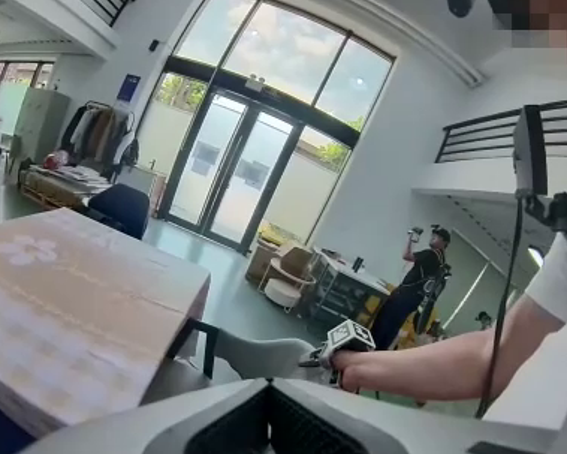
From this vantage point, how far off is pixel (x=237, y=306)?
approximately 214.8 centimetres
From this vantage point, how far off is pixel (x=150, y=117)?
approximately 356.7 centimetres
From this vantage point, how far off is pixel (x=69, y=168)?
approximately 238.2 centimetres
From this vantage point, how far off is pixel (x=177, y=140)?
approximately 364.7 centimetres
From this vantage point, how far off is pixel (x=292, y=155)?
approximately 387.2 centimetres
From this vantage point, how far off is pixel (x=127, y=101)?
approximately 317.8 centimetres
